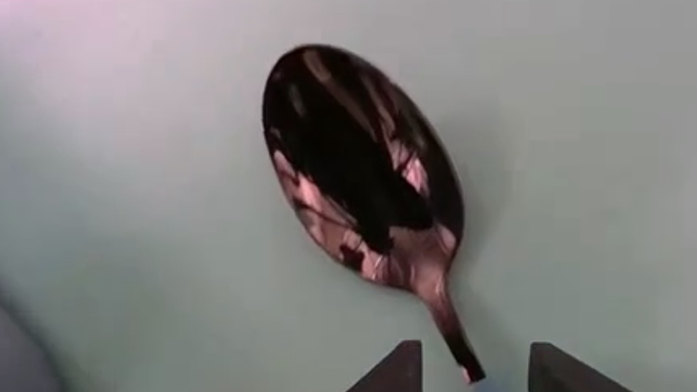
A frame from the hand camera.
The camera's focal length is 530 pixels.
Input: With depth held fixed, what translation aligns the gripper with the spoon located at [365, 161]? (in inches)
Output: left: 0.9in and up: 1.6in
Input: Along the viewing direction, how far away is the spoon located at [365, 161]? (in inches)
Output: 3.9in
